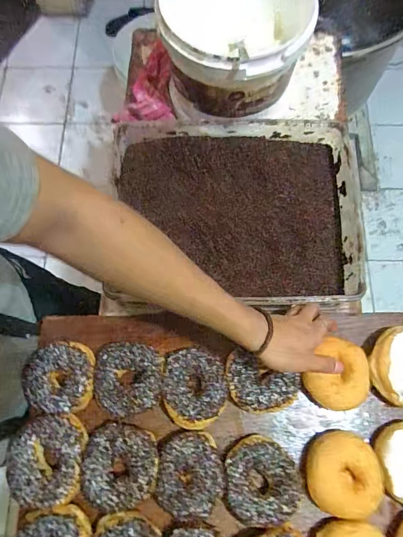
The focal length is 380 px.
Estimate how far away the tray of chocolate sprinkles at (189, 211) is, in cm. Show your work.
Edges: (117, 193), (360, 193)
True span ≈ 36.5 cm
Span in pixels = 360 - 117 = 243 px
Distance = focal length * true span / span in pixels = 380 * 36.5 / 243 = 57.1 cm
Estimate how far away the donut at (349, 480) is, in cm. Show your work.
Edges: (345, 431), (345, 519)
True span ≈ 11.2 cm
Span in pixels = 519 - 431 = 88 px
Distance = focal length * true span / span in pixels = 380 * 11.2 / 88 = 48.4 cm
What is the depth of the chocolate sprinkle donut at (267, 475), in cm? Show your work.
Edges: (259, 434), (259, 527)
True span ≈ 11.6 cm
Span in pixels = 527 - 434 = 93 px
Distance = focal length * true span / span in pixels = 380 * 11.6 / 93 = 47.4 cm
